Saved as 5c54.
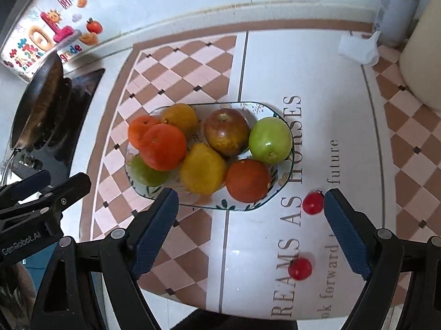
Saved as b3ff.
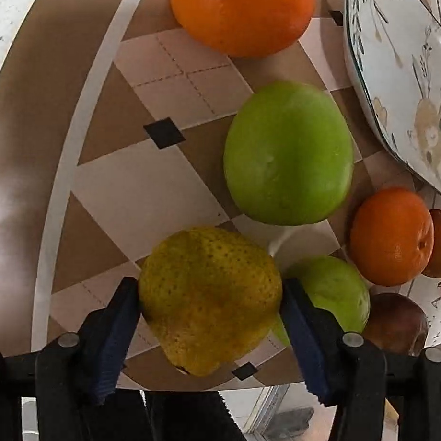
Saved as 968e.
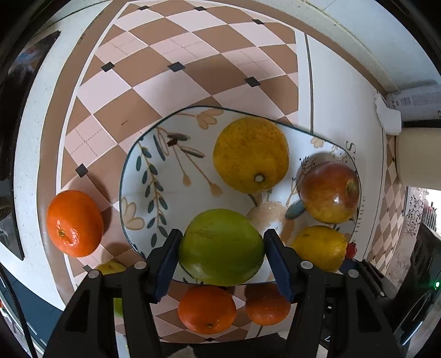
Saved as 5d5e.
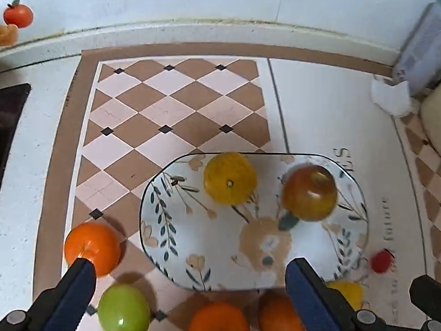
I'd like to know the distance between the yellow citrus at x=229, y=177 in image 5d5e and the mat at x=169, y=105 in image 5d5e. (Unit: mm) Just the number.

168

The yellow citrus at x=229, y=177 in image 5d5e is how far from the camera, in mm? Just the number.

273

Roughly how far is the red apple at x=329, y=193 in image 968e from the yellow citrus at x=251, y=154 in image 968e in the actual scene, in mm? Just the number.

81

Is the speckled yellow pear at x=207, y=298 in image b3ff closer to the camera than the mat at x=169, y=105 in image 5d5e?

yes

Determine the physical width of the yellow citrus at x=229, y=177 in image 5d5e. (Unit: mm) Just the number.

57

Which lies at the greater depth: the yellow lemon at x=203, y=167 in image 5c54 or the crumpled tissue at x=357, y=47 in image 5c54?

crumpled tissue

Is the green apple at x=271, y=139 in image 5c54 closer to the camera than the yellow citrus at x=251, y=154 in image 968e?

no

